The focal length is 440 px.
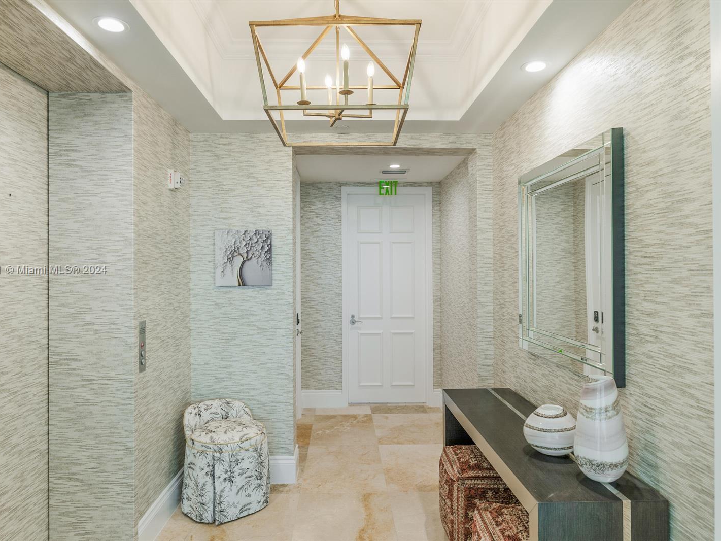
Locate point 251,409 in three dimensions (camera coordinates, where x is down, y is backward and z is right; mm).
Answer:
(990, -3123, -777)

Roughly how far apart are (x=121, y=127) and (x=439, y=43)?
196 centimetres

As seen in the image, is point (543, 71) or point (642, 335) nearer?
point (642, 335)

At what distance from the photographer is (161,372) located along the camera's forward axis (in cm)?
260

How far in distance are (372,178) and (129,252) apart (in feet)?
9.82

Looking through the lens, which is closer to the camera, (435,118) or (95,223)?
(95,223)

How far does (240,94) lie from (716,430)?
286cm

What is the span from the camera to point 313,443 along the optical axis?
3833 millimetres

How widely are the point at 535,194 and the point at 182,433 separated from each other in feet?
8.75

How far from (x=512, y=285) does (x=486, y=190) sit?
802mm

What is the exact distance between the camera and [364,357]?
196 inches

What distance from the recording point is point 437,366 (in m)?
4.96

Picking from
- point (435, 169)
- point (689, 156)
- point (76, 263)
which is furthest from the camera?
point (435, 169)

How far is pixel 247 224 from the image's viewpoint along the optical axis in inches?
123

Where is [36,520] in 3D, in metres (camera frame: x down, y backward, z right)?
(1.20, -2.08, -1.55)

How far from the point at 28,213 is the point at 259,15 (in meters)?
1.58

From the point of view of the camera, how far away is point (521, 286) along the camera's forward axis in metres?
2.63

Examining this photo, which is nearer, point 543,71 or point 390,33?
point 543,71

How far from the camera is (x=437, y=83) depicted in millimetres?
2939

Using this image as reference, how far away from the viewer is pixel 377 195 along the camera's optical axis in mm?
4963

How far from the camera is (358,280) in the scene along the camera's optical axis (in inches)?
196

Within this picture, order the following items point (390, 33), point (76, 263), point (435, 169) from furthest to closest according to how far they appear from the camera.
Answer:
point (435, 169)
point (390, 33)
point (76, 263)

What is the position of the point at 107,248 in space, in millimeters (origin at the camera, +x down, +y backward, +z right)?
(-111, -2204, -1281)
